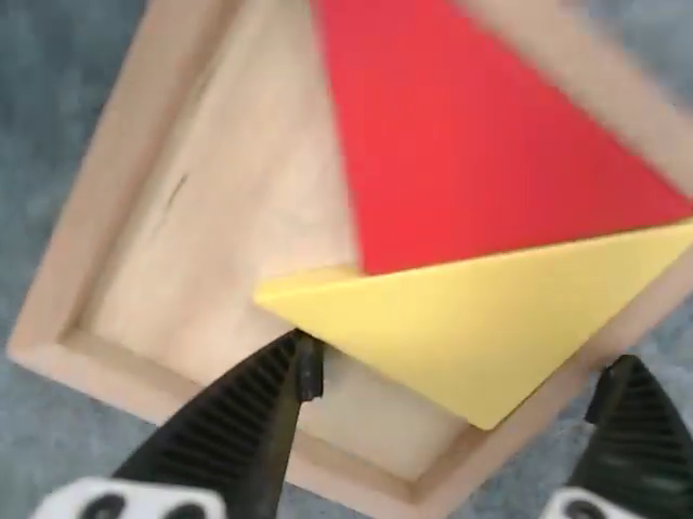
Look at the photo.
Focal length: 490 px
Estimate depth: the yellow triangle located at 487,314.
Answer:
~11.9 centimeters.
Estimate depth: the tray located at 120,196.
Answer:
~11.0 centimeters.
Estimate depth: the red triangle located at 467,142.
Answer:
~10.4 centimeters.
